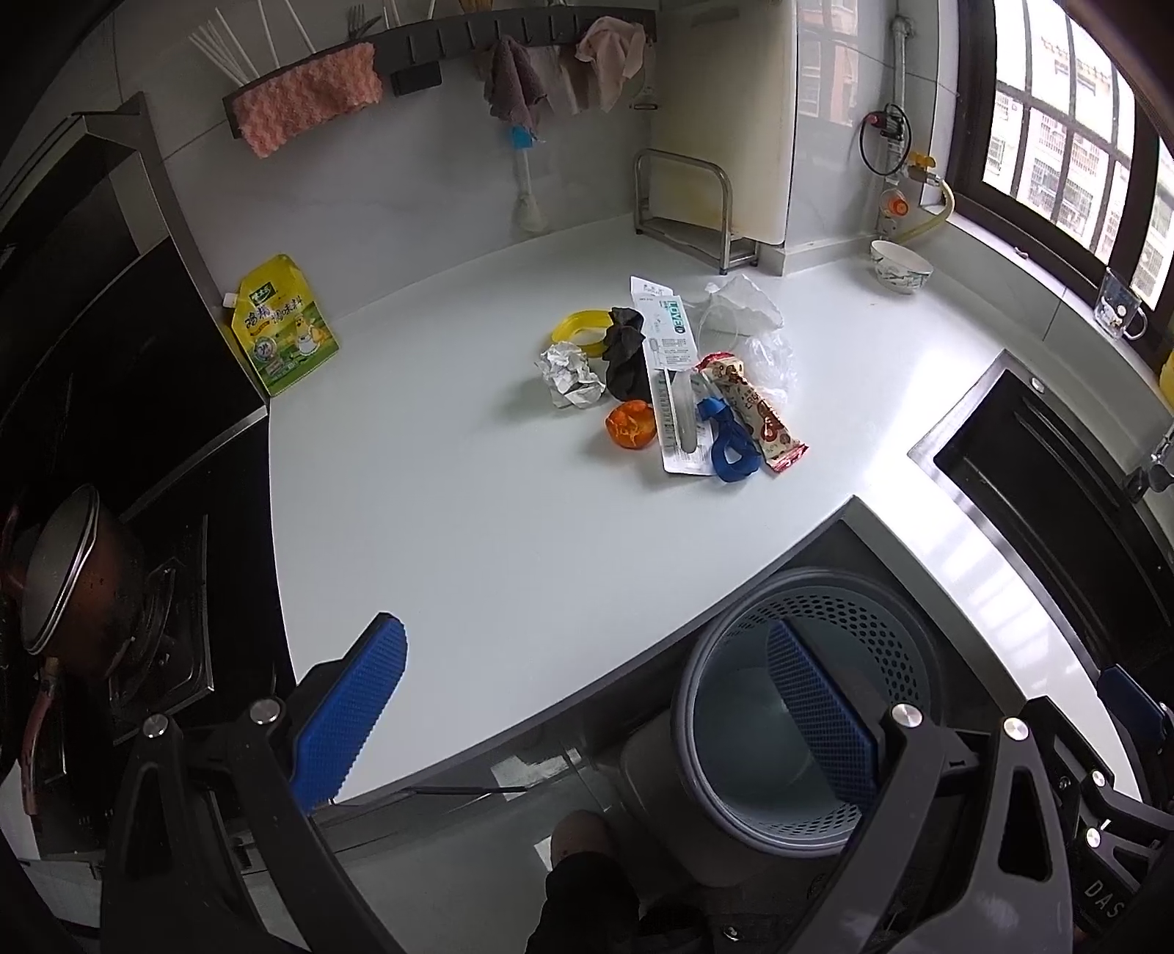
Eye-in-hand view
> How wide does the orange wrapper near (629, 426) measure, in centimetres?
4.4cm.
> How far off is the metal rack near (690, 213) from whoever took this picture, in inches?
23.0in.
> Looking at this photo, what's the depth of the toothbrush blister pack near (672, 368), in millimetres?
401mm.
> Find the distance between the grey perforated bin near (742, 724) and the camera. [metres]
0.510m.
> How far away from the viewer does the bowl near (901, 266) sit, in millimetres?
515mm.
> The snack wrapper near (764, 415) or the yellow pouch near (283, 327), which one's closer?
The snack wrapper.
